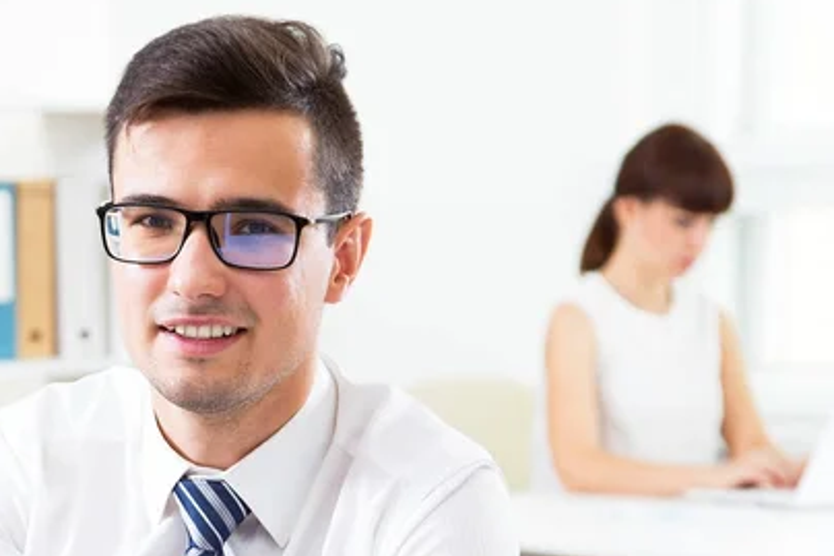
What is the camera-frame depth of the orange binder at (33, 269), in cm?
385.9
